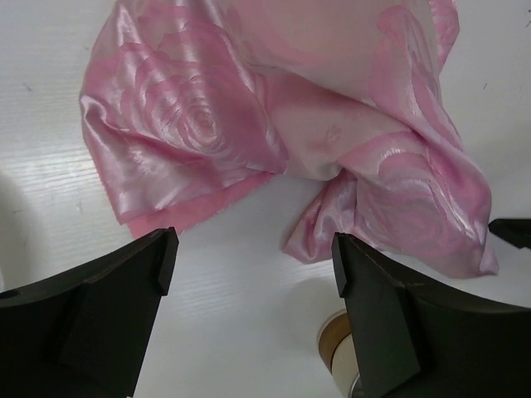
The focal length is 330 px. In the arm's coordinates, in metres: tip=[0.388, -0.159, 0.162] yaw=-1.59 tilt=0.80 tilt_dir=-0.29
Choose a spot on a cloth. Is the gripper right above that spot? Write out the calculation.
Cloth: pixel (212, 97)
Spot straight below the gripper: (217, 201)
Offset right in the picture ≈ -0.004 m
Offset up in the picture ≈ 0.087 m
Picture right, in the arm's axes = (cos(yaw), sin(yaw)) = (cos(-1.59), sin(-1.59)) = (-0.019, -1.000)
Picture up, in the arm's axes = (-sin(yaw), cos(yaw)) = (1.000, -0.019)
Move = offset right × picture right + offset up × picture up = -0.004 × (-0.019, -1.000) + 0.087 × (1.000, -0.019) = (0.087, 0.002) m
Target = tip + move = (0.388, -0.159) + (0.087, 0.002) = (0.475, -0.157) m
Length of the move = √(0.087² + 0.002²) = 0.087 m
Lined up (within 0.02 m)? 0.087 ≥ 0.02, so no
